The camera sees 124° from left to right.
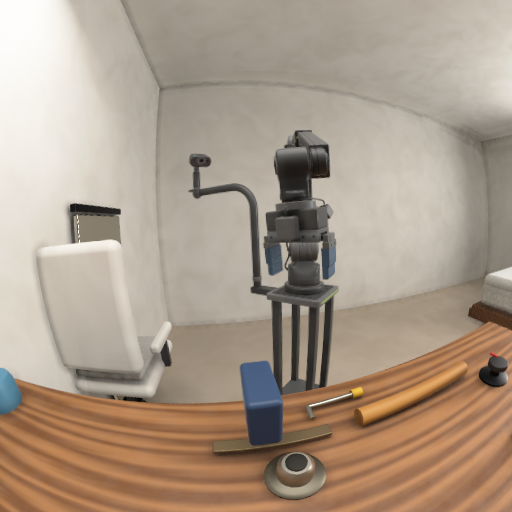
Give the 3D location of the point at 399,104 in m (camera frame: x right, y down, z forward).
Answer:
(2.124, -2.243, 2.531)

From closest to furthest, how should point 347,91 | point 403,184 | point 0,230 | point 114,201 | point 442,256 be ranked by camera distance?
point 0,230 → point 114,201 → point 347,91 → point 403,184 → point 442,256

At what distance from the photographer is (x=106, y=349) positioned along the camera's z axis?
0.703 meters

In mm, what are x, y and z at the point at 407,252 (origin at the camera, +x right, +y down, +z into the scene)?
(2180, -50, 2914)

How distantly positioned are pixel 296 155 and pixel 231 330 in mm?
2366

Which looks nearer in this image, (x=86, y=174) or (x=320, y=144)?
(x=320, y=144)

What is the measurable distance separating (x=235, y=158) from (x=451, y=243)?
3707 millimetres

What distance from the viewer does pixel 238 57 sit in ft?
5.931

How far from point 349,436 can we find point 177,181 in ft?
8.489

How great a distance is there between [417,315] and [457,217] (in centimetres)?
217.8

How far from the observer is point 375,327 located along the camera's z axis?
2.242 m

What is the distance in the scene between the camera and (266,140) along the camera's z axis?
8.086 feet

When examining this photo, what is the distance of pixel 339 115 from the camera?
99.52 inches

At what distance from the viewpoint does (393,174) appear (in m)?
2.731

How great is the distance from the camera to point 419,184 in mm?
2812

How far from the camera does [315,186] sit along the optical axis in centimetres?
261.0

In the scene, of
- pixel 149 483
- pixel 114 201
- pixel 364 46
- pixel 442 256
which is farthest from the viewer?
pixel 442 256

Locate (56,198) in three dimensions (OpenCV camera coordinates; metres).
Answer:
(-0.868, -0.250, 0.747)

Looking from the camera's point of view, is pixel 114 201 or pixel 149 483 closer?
pixel 149 483

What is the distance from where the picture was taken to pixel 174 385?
1509mm

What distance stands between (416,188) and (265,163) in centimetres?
227.2

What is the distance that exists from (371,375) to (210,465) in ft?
1.432

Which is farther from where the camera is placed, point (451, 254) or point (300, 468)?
point (451, 254)
